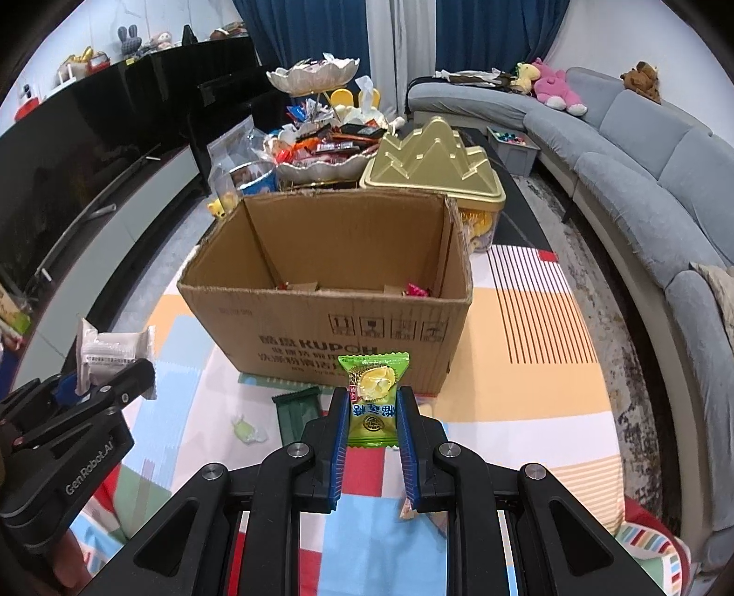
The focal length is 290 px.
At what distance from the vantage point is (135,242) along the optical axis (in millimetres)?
1046

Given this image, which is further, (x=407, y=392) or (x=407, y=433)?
(x=407, y=392)

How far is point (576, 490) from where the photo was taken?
193mm

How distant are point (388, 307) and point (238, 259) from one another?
0.688 feet

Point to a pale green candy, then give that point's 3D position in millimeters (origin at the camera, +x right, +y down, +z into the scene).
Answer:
(247, 428), at (-130, 139, 268)

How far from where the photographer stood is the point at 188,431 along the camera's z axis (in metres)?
0.273

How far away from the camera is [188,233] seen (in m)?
1.338

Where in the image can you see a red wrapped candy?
(417, 291)

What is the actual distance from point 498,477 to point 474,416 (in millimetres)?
234

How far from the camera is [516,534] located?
1.82 inches

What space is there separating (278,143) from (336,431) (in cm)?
56.9

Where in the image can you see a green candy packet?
(373,393)

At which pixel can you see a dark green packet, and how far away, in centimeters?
(296, 412), 27.9 centimeters

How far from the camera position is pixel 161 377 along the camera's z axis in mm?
322

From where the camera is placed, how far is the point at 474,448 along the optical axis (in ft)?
0.810

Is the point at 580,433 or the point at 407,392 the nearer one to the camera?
the point at 407,392

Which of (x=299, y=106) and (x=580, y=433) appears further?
(x=299, y=106)

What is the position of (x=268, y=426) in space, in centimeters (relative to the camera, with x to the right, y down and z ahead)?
(-10.9, 13.9, 27.8)

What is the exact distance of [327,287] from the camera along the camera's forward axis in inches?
15.49

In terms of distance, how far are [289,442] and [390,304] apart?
0.187 meters

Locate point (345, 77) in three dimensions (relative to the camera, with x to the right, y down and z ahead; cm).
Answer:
(-4.7, -45.5, 46.2)
